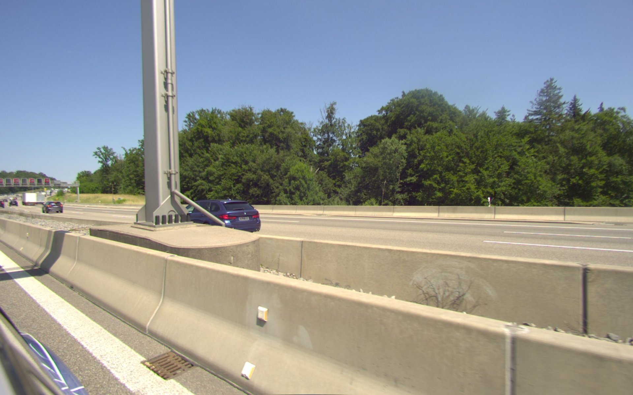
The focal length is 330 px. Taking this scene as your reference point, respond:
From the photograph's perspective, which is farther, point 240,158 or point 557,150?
point 240,158

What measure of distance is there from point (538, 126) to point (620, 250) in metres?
50.4

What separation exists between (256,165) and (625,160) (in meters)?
55.4

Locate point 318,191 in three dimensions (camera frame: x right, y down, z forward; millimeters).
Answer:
(1260, -978, 60540)

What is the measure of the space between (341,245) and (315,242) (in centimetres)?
111

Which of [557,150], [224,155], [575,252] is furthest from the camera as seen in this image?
[224,155]

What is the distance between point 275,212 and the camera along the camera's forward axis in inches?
375

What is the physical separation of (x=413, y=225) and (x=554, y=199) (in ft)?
120

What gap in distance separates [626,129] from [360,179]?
3696cm

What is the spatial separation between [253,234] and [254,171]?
55270 mm

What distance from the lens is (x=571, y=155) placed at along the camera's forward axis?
43311 mm

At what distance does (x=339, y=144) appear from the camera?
256ft

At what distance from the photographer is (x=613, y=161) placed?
1635 inches

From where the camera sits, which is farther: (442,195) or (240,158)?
(240,158)

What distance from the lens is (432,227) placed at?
53.8 ft

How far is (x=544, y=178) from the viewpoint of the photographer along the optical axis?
43198 mm

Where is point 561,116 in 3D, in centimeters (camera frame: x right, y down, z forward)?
(3804, -1180, 5011)

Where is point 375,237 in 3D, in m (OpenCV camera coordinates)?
(2.43, 1.52, 12.59)

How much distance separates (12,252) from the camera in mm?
9971

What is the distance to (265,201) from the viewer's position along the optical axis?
10088 mm

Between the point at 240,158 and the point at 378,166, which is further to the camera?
the point at 240,158

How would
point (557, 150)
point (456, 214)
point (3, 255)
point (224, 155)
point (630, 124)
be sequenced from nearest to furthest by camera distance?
1. point (3, 255)
2. point (456, 214)
3. point (630, 124)
4. point (557, 150)
5. point (224, 155)

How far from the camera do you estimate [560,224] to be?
1644 centimetres
